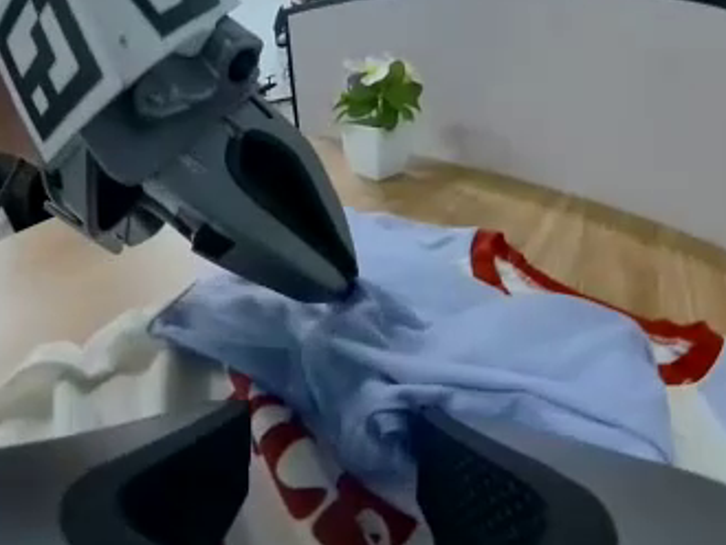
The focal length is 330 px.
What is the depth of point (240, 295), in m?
0.198
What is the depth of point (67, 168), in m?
0.103
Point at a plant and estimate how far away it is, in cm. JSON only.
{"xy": [383, 93], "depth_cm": 32.9}
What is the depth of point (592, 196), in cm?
33.5
